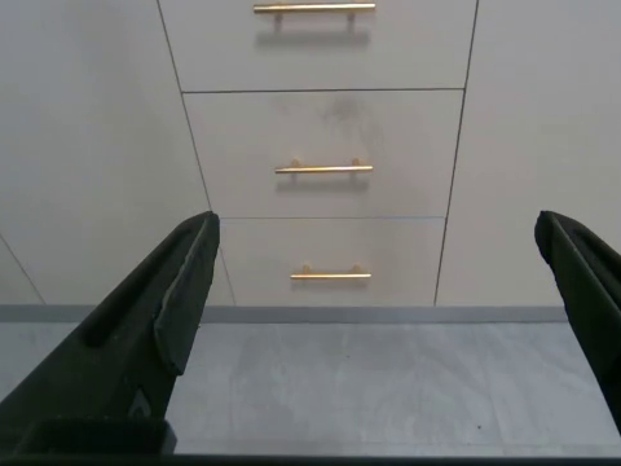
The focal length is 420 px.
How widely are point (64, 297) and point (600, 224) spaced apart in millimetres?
1114

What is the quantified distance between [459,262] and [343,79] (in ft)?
1.413

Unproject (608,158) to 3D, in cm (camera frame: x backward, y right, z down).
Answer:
(-65.6, 49.3, -12.3)

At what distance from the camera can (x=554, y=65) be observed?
57.2 centimetres

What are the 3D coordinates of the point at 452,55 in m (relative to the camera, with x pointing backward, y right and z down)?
(-0.574, 0.198, -0.248)

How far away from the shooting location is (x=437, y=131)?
648mm

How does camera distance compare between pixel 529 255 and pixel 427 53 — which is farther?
pixel 529 255

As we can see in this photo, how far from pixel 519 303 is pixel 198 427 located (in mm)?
708

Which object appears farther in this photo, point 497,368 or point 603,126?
point 497,368

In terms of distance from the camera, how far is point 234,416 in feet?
2.753

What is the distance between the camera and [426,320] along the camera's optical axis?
935 mm

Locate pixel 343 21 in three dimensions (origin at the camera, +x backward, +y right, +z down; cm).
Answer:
(-55.8, 4.5, -28.0)

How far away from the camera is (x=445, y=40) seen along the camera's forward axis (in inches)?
22.14

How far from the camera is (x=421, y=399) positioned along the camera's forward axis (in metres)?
0.809

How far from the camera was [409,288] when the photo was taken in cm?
87.3

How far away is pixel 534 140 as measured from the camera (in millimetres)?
646

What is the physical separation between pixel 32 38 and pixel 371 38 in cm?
45.9

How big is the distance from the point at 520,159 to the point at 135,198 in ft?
2.170

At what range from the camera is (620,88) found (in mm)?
584

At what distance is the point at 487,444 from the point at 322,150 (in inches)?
23.77

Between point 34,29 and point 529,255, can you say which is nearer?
point 34,29
